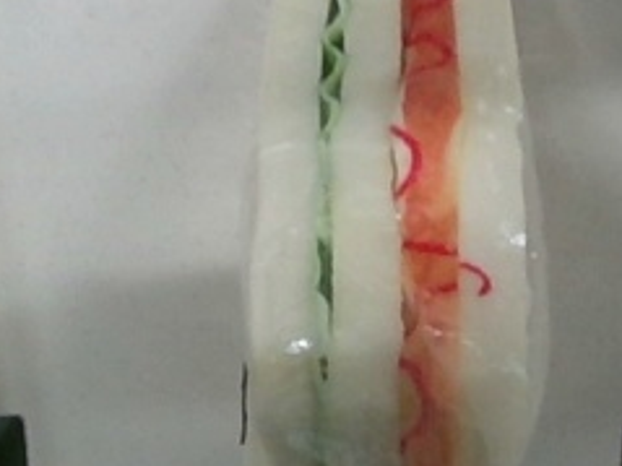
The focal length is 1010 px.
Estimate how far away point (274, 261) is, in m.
0.17
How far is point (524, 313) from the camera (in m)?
0.17
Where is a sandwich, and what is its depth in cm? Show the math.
Pixel: (396, 334)
Edge pixels: (245, 305), (545, 305)
Size in the image = 545 - 245 = 300 px
Physical size ≈ 5.1 cm
Depth = focal length × physical size / size in the image = 1010 × 5.1 / 300 = 17.2 cm
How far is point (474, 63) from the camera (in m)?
0.19
